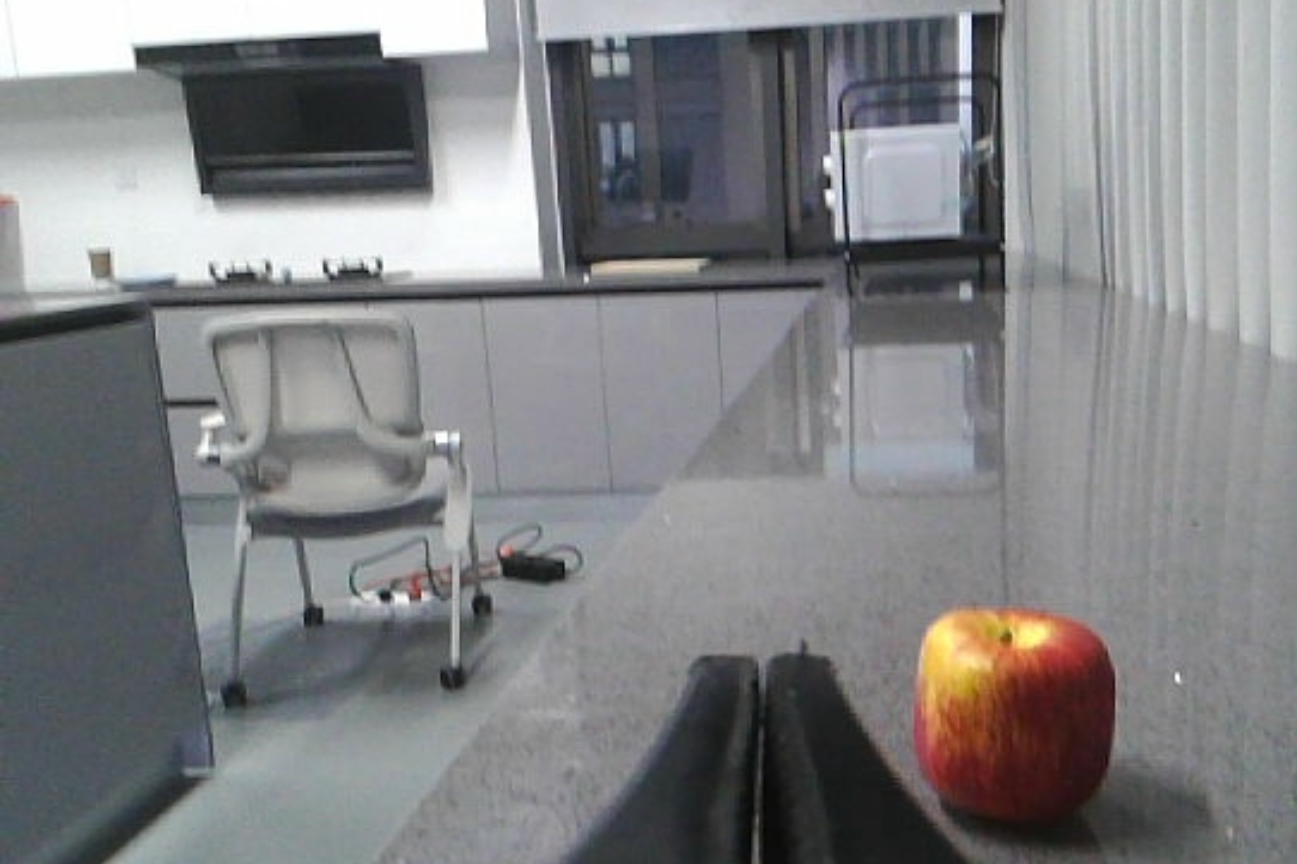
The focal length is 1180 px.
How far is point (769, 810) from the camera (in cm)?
10.2
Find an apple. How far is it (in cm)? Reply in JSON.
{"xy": [1018, 716], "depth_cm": 38.6}
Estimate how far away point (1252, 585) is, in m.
0.64
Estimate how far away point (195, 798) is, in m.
2.27
